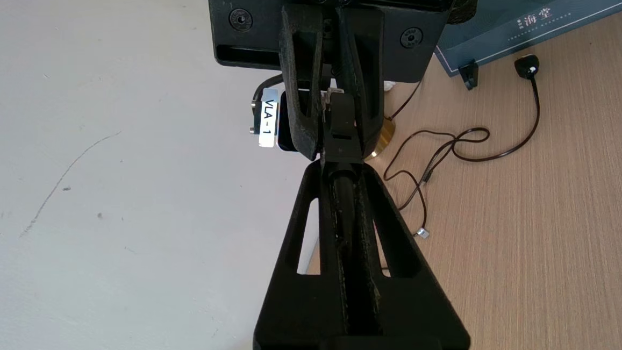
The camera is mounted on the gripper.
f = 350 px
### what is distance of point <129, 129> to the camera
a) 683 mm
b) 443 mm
b)

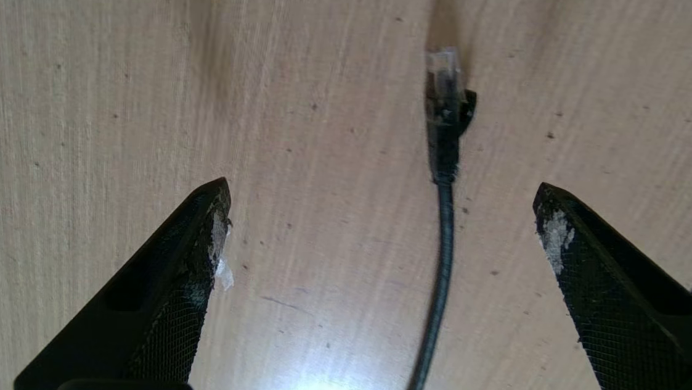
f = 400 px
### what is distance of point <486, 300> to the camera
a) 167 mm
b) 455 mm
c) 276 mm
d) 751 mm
a)

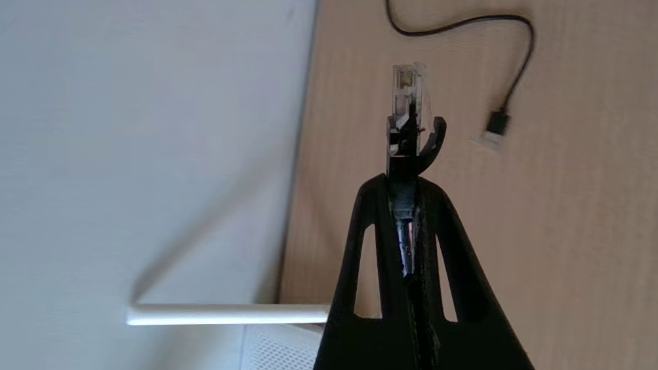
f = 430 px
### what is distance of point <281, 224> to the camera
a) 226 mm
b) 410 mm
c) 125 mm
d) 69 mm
b)

